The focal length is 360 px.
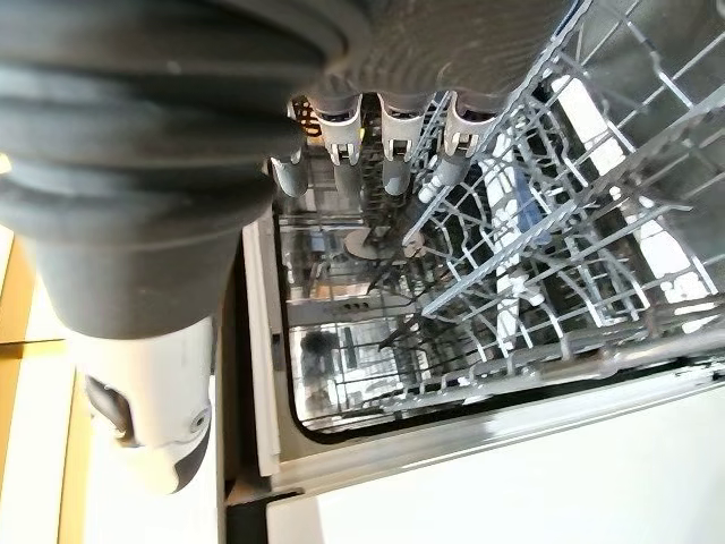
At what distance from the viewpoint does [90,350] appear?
6.3 cm

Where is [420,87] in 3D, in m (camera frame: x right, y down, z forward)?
(0.017, -0.046, 0.082)

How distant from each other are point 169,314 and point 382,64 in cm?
6.3

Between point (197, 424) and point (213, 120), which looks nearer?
point (213, 120)

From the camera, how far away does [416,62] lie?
0.073 meters

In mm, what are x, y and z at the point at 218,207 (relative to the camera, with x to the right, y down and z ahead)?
(-20, -13, 57)

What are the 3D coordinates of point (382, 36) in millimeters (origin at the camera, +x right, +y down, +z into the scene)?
(7, -45, 64)

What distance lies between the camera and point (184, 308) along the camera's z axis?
2.54 inches

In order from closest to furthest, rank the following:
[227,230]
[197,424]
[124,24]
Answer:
[124,24], [227,230], [197,424]

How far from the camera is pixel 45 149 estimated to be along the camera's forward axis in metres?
0.045

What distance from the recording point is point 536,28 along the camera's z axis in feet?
0.228

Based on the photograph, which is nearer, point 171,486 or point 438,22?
point 438,22

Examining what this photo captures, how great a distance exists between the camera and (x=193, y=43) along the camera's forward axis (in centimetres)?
4.4

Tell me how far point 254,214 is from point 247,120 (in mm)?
15

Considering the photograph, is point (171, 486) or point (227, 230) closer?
point (227, 230)

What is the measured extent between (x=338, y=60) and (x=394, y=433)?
0.325 meters

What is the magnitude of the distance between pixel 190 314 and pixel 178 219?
0.020 metres

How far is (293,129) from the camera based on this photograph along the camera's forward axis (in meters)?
0.062

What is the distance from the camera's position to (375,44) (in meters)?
0.065

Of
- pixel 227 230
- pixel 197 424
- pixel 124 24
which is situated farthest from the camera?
pixel 197 424

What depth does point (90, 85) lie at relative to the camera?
0.042 metres

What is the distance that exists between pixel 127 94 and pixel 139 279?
26mm

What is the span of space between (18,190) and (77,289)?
0.051 ft
